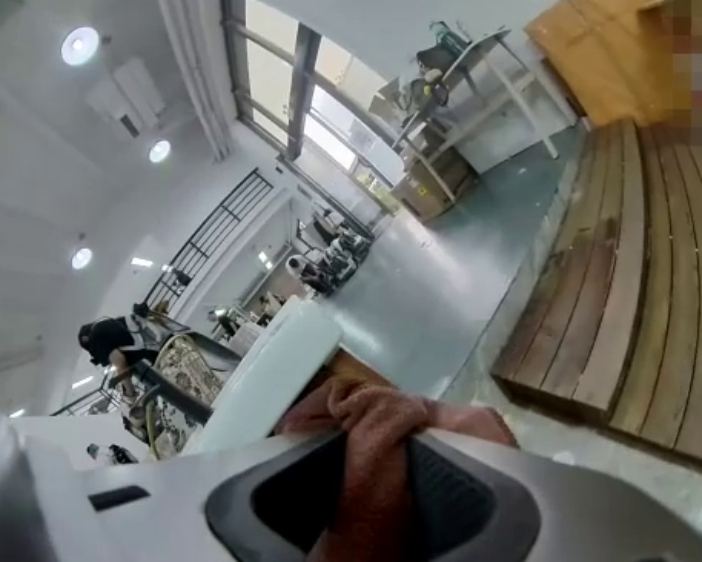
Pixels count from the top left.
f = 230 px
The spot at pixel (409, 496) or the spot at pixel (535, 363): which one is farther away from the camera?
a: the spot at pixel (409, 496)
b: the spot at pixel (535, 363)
b

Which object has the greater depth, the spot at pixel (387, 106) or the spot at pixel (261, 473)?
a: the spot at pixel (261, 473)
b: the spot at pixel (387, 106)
b

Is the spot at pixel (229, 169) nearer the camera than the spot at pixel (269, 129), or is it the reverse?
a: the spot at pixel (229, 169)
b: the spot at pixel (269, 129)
b

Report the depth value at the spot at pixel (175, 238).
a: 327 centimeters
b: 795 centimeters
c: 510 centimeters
c

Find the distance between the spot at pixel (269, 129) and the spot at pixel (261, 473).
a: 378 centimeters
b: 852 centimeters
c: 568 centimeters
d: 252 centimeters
c

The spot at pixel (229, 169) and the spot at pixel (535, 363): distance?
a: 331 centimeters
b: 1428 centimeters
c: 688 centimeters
c

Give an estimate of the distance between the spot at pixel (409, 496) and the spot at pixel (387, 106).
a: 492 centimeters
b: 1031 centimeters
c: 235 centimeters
c

